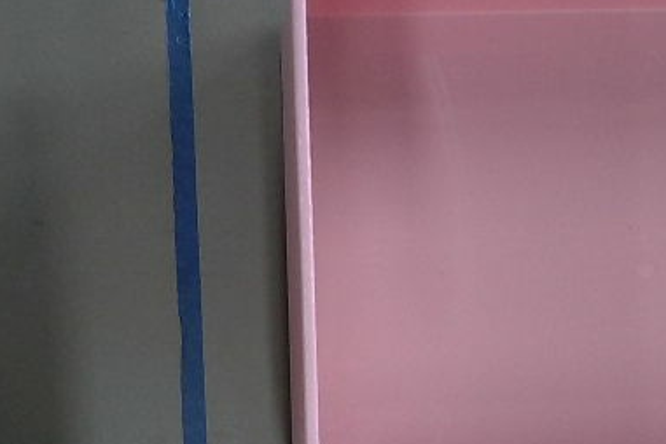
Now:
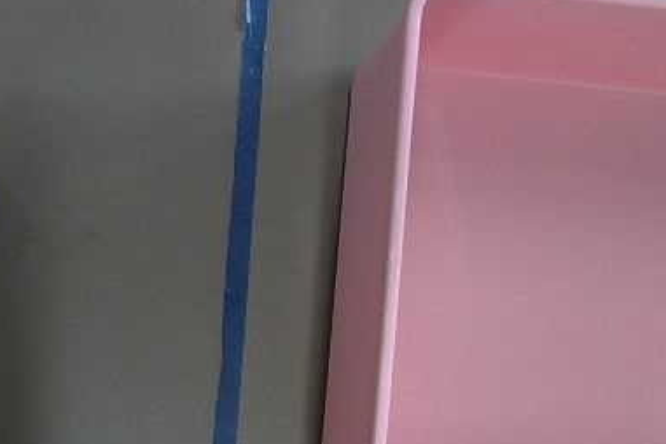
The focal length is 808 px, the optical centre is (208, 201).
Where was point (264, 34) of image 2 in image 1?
[187, 1]
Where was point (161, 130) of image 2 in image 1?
[94, 110]
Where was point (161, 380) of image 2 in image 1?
[123, 360]
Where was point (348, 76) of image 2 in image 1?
[276, 33]
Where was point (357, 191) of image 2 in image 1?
[288, 147]
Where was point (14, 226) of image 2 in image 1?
out of view
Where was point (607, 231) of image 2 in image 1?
[564, 160]
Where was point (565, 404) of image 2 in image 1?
[540, 343]
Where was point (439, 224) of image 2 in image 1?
[388, 173]
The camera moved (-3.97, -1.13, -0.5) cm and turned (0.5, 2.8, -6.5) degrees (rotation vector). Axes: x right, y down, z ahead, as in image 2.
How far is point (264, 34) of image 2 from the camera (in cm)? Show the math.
Same point in image 1: (187, 1)
Lens distortion: small
Without the rotation = (187, 1) rotated by (-0.5, -2.8, 6.5) degrees = (170, 5)
Shift in x = 170 − 264 = -94 px
Pixels from centre = 170 − 208 = -38 px
Depth = (focal length × move right − pixels from centre × move ahead) ÷ shift = (808 × (-3.97) − (-38) × (-0.5)) ÷ (-94) = (-3207.76 − 19) ÷ (-94) = -3226.76 ÷ (-94) = 34.3 cm
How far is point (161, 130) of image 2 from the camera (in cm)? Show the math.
Same point in image 1: (94, 110)
Lens distortion: small
Without the rotation = (94, 110) rotated by (-0.5, -2.8, 6.5) degrees = (64, 102)
Shift in x = 64 − 161 = -97 px
Pixels from centre = 64 − 208 = -144 px
Depth = (focal length × move right − pixels from centre × move ahead) ÷ shift = (808 × (-3.97) − (-144) × (-0.5)) ÷ (-97) = (-3207.76 − 72) ÷ (-97) = -3279.76 ÷ (-97) = 33.8 cm
